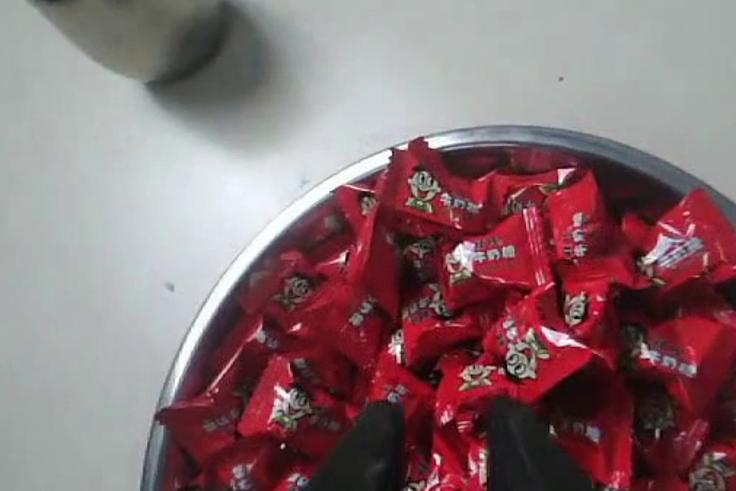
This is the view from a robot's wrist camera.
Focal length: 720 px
### Fingertips: closer than 0.1 meters to the small steel cup?
[1] Yes
[2] No
2

